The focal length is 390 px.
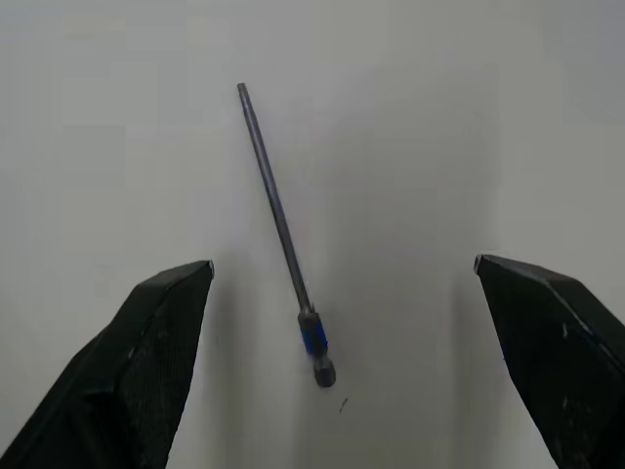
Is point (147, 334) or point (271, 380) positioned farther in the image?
point (271, 380)

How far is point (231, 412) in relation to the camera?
0.120 meters

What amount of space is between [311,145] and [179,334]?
6.9cm

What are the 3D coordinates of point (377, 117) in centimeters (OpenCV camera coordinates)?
(2.1, -3.7, 12.0)

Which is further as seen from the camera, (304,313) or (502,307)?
(304,313)

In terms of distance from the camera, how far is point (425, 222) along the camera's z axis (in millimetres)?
122

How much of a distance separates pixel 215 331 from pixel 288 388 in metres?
0.029

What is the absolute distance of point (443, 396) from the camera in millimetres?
118

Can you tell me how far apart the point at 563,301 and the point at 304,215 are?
2.85 inches

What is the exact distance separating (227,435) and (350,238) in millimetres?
73

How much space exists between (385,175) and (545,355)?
68mm

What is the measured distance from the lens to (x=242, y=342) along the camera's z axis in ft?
0.393

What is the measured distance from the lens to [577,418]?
0.064m

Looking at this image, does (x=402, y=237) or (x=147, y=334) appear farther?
(x=402, y=237)

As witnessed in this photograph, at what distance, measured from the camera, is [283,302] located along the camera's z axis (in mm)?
120

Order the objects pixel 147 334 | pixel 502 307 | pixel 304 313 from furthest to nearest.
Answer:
pixel 304 313, pixel 502 307, pixel 147 334

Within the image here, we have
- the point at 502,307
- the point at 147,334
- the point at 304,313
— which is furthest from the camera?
the point at 304,313

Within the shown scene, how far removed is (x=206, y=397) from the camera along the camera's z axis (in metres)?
0.120

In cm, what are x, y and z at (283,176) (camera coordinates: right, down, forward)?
(-0.8, -1.8, 12.0)

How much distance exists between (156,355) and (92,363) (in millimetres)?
11

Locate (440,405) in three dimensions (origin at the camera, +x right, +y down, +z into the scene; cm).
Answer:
(4.1, 5.2, 11.8)

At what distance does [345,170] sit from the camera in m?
0.121

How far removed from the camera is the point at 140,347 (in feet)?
0.204
